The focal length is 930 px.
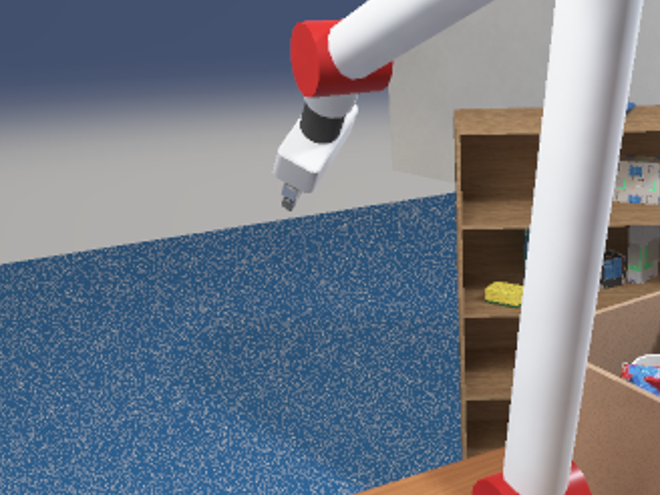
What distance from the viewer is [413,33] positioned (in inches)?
33.44

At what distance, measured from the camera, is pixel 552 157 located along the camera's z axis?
2.207 ft

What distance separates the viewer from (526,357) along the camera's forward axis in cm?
75.2

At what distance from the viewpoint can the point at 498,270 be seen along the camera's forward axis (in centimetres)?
238.8

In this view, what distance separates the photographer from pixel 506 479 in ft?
2.695
